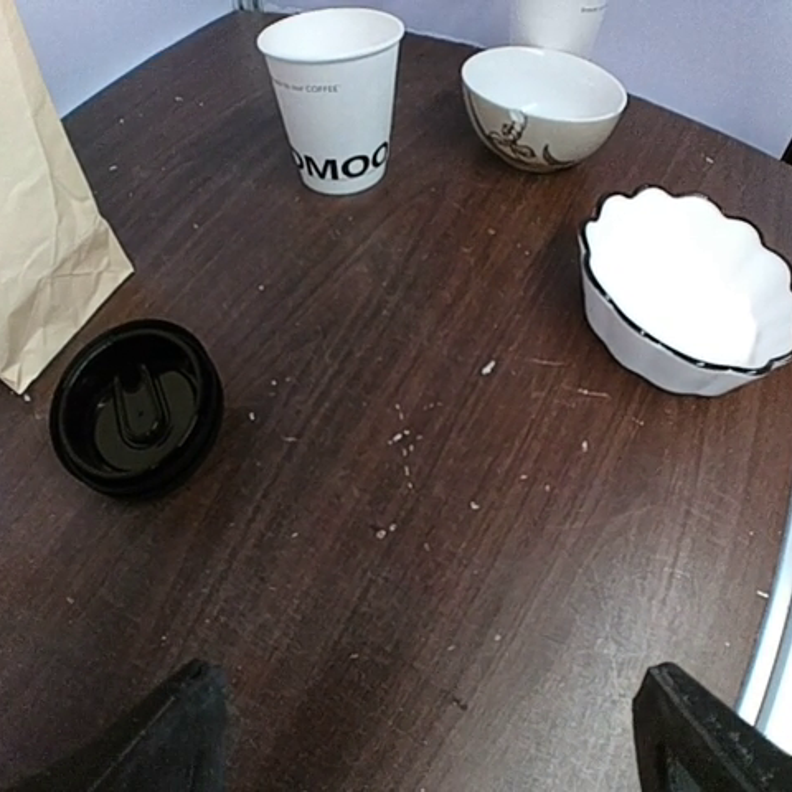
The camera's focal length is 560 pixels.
Input: How far the fingers are from the bowl at pixel (x=553, y=99), in mm? No need to be exact.
Output: About 420 millimetres.
Input: How far the fingers are from the black lid at pixel (x=136, y=416), in mm? No need to be exact.
Output: About 221 millimetres.
Input: How far the fingers are from the lidless white cup at pixel (x=330, y=56), in mm? No need to be exact.
Output: About 300 millimetres.
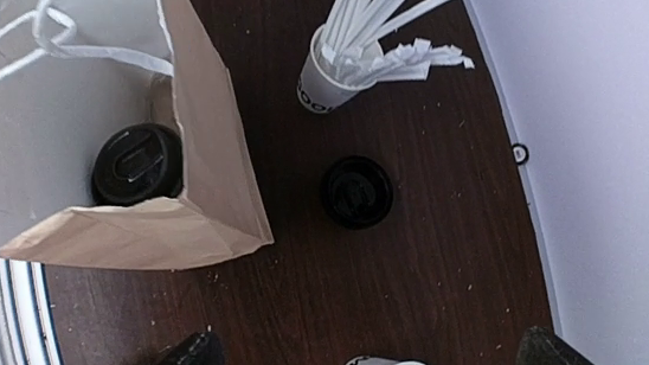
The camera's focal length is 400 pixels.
Input: How far the fingers are from the black lid at pixel (x=357, y=189), in mm? No need to be exact.
Output: About 409 millimetres.
